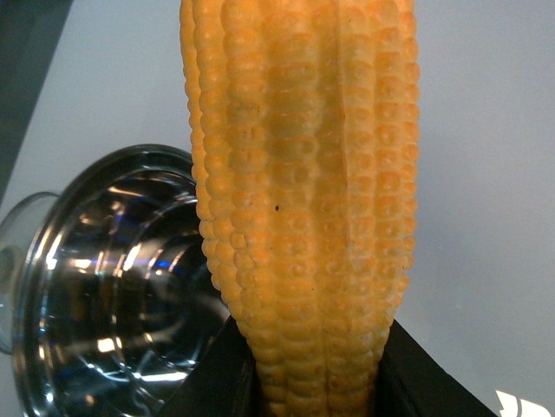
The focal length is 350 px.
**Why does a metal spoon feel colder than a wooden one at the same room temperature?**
Metal conducts heat away from your hand faster than wood does.

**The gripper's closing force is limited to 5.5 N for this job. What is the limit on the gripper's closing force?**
5.5 N

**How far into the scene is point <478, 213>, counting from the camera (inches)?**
11

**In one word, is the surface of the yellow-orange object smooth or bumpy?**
Bumpy

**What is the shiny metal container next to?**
It is next to the ear of corn.

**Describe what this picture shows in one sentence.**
A close-up view shows a yellow-orange ear of corn at the black gripper, with a shiny metal container beside it on a pale surface.

